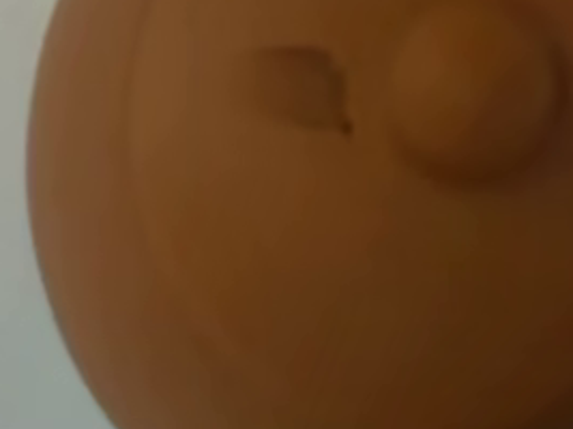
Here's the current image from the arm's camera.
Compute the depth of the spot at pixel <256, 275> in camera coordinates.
About 9.9 cm
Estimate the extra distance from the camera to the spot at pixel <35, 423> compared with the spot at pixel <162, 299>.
About 25.1 cm
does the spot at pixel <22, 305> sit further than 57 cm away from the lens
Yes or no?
No
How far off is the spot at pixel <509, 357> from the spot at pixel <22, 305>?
About 23.8 cm
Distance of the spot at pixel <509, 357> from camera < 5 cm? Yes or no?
No
